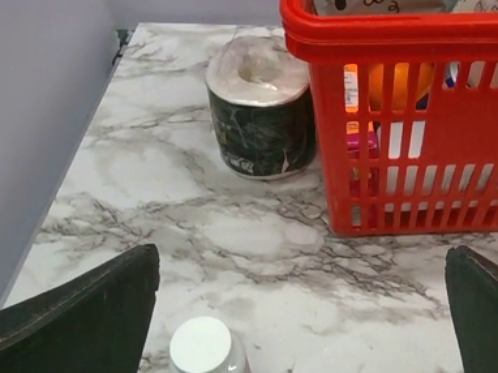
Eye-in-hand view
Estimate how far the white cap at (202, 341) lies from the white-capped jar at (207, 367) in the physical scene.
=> approximately 1.7 cm
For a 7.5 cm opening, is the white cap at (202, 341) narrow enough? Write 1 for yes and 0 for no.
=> 1
